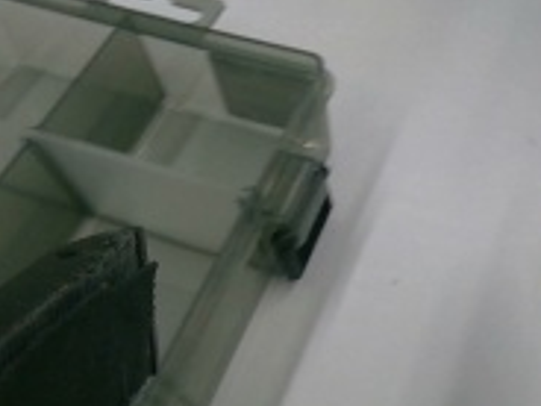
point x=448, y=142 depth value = 21.3cm.
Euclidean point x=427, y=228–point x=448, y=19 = 9.4cm.
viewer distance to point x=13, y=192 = 18.4cm.
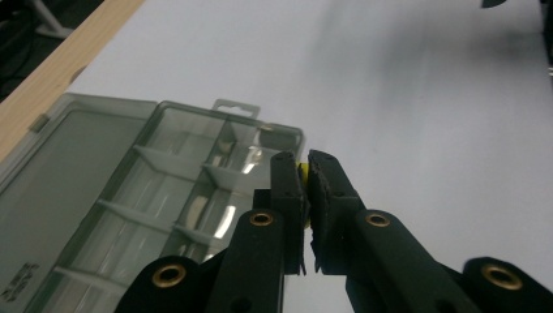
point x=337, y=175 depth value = 8.9cm.
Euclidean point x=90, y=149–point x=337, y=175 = 27.4cm.
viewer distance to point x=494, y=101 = 27.7cm.
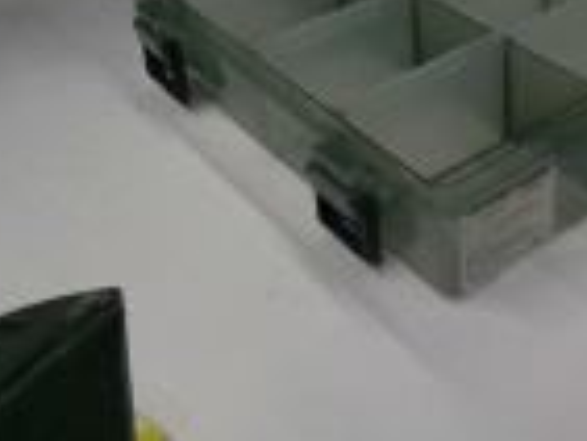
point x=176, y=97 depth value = 35.3cm.
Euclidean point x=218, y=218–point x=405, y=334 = 8.2cm.
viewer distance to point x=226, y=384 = 24.5cm.
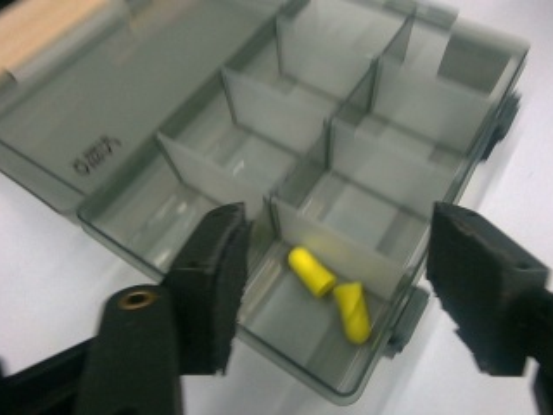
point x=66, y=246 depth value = 20.0cm.
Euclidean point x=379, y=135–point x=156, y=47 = 16.4cm.
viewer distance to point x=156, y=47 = 26.3cm.
